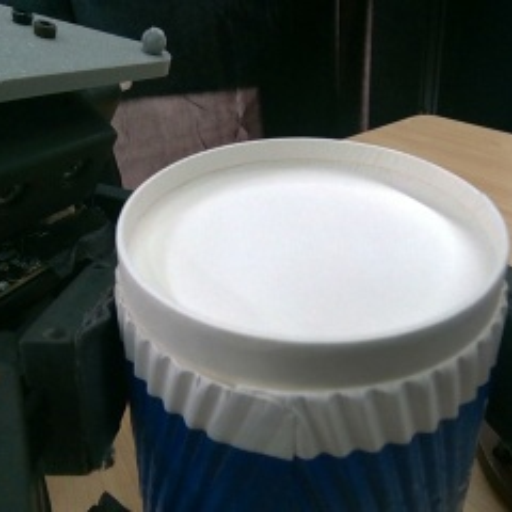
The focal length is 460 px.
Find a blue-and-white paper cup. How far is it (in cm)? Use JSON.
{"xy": [314, 250], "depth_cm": 7.3}
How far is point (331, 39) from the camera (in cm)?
135.4
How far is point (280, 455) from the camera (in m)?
0.060
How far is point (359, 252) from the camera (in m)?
0.073
